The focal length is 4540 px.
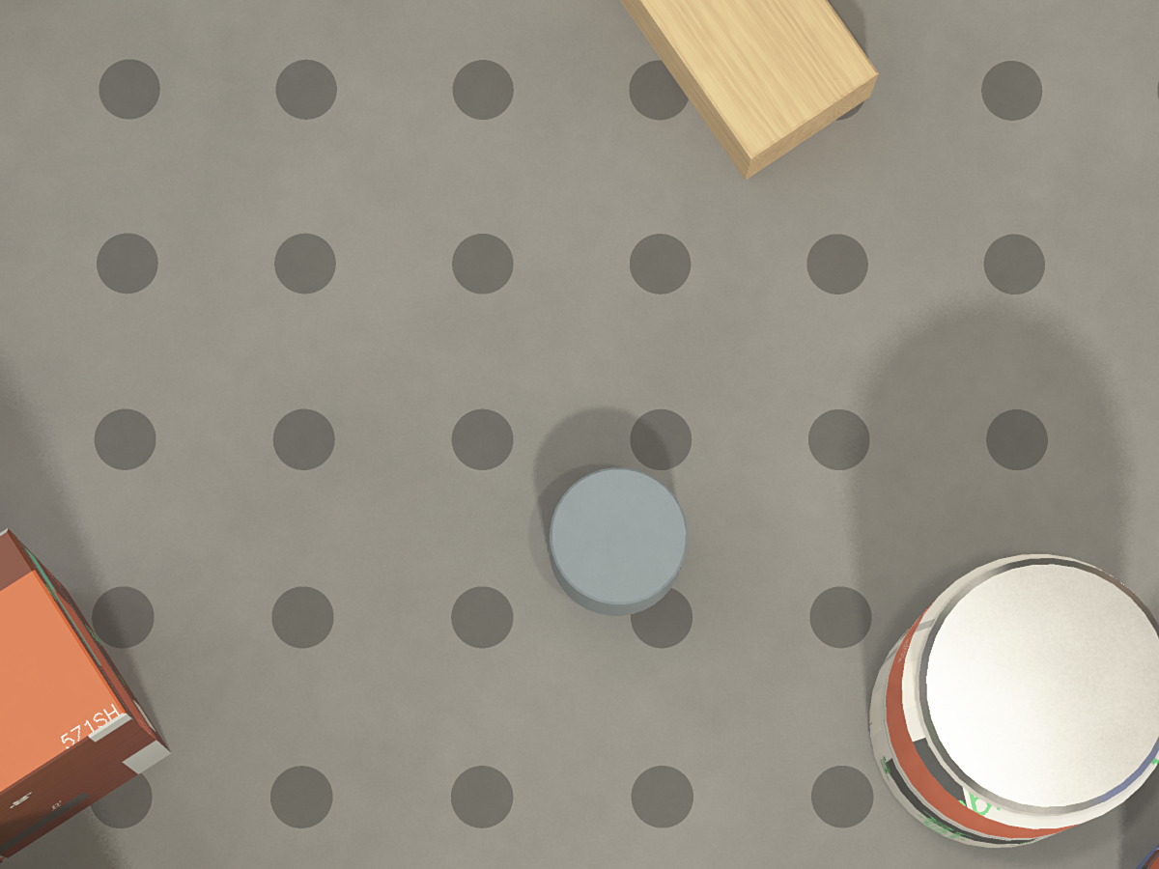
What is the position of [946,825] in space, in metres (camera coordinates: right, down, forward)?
(0.108, 0.115, 1.339)

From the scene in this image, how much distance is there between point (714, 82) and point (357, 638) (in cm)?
20.2

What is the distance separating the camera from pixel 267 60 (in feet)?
4.632

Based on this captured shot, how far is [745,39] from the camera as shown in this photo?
1379 mm

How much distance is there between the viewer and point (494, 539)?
1.393 m

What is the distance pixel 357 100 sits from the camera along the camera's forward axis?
55.53 inches

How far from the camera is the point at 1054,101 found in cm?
141.4

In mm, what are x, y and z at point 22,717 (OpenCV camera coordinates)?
(-150, 76, 1221)

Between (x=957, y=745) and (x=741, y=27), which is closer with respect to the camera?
(x=957, y=745)

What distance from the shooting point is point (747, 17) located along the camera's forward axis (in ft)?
4.527

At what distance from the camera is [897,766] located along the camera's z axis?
4.348 ft

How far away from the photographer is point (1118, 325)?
1404 millimetres

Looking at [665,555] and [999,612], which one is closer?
[999,612]

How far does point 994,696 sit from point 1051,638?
0.023 m

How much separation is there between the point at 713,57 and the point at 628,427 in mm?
117

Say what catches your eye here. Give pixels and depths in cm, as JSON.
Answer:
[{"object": "cylinder", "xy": [617, 541], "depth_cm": 135.6}]

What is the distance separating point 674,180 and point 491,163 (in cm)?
5.7
